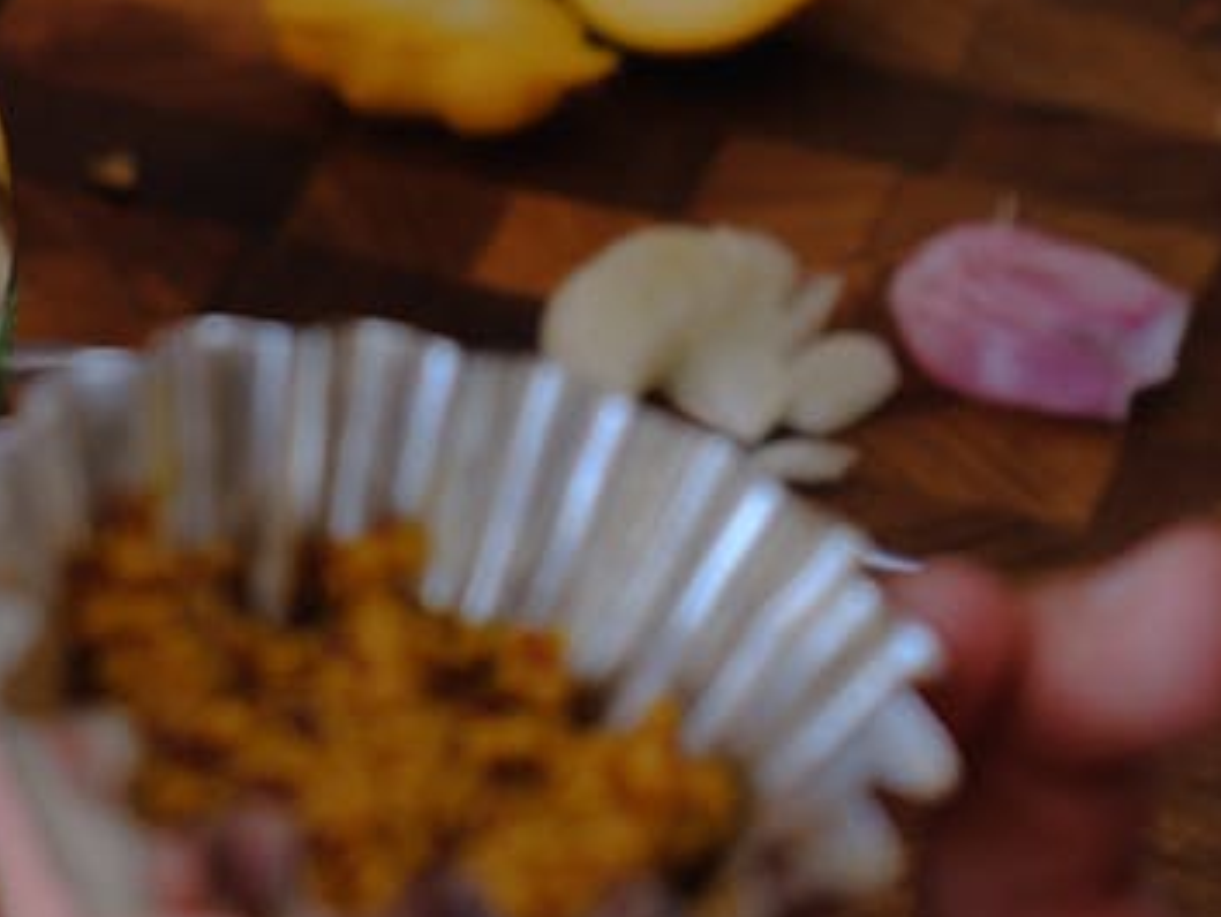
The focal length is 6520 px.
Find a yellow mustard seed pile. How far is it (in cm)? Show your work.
Location: (382, 728)
Endpoints: (63, 603), (717, 852)
Size in the image = √((717 − 63)² + (852 − 603)²) = 700 px
Physical size ≈ 5.2 cm
Distance = focal length × physical size ÷ size in the image = 6520 × 5.2 ÷ 700 = 48.4 cm
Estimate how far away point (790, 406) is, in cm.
67.1
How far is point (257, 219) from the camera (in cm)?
70.0
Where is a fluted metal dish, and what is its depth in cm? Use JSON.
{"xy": [492, 545], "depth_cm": 51.6}
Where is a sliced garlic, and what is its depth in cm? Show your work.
Location: (721, 337)
Endpoints: (562, 278), (887, 396)
Size in the image = √((887 − 562)² + (396 − 278)²) = 346 px
Physical size ≈ 3.5 cm
Distance = focal length × physical size ÷ size in the image = 6520 × 3.5 ÷ 346 = 66.0 cm
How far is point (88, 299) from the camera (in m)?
0.685
